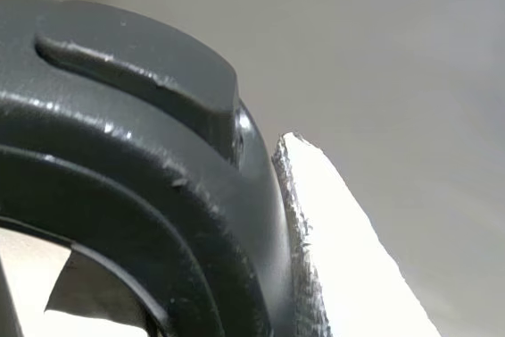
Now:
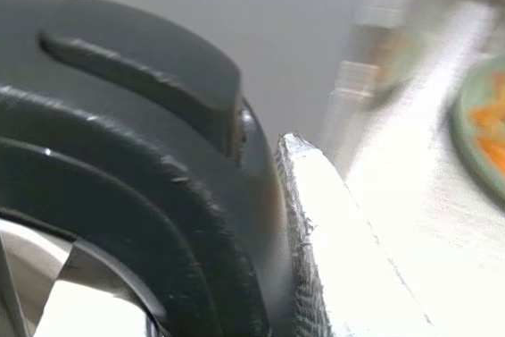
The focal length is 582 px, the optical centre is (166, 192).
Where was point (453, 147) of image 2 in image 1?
out of view
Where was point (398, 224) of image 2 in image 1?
out of view
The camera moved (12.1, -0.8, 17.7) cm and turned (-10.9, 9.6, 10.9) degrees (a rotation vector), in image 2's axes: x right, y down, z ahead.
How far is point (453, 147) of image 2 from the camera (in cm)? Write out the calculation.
Same point in image 1: out of view, so can't triangulate
Estimated depth: about 42.4 cm
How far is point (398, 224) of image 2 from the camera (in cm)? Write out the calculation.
Same point in image 1: out of view, so can't triangulate
Estimated depth: about 37.8 cm
